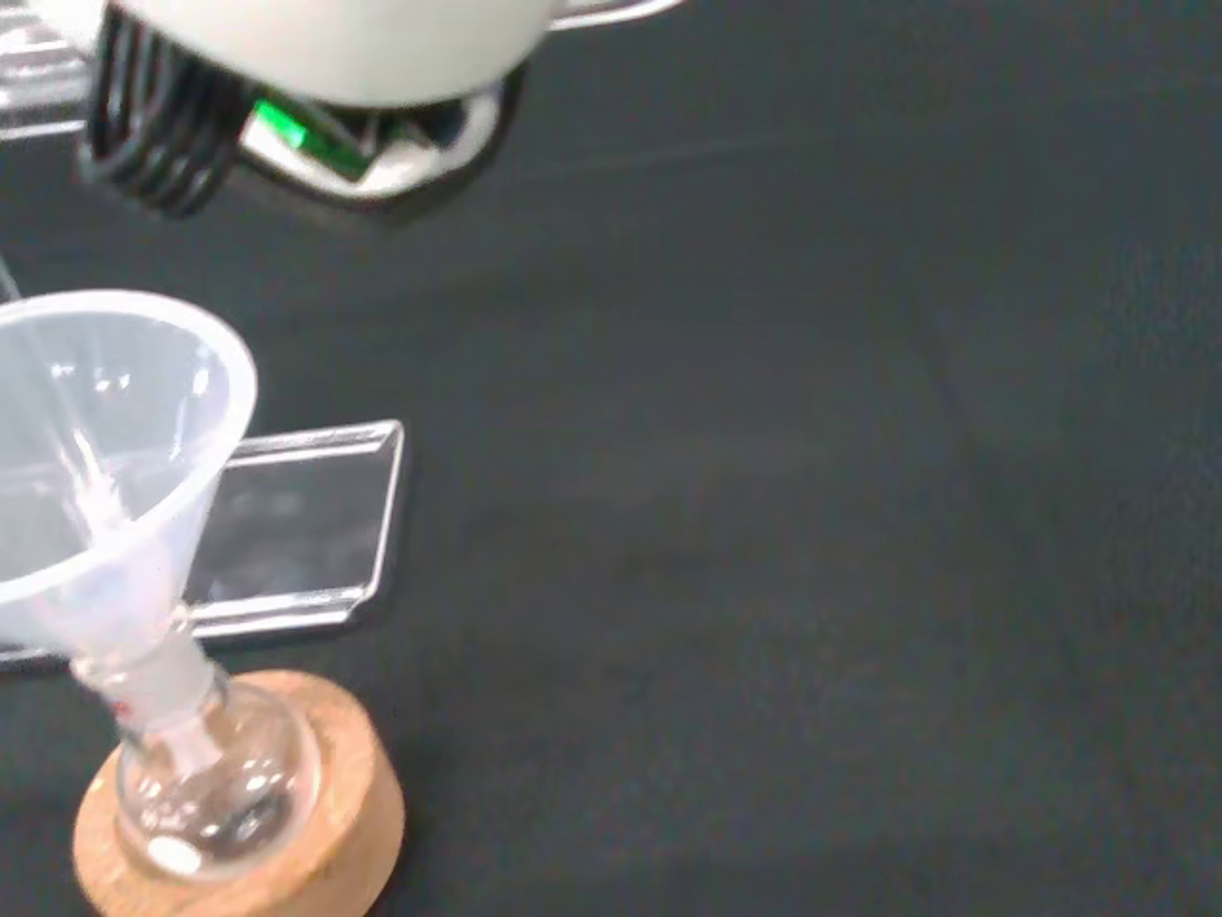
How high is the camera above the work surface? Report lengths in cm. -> It's 26.8 cm up.
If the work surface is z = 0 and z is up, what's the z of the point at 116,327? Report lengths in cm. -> Its height is 15.4 cm.
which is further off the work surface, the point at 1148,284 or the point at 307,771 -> It's the point at 307,771.
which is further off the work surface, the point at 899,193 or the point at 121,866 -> It's the point at 121,866.
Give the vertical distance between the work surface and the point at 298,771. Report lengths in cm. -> It's 3.6 cm up.
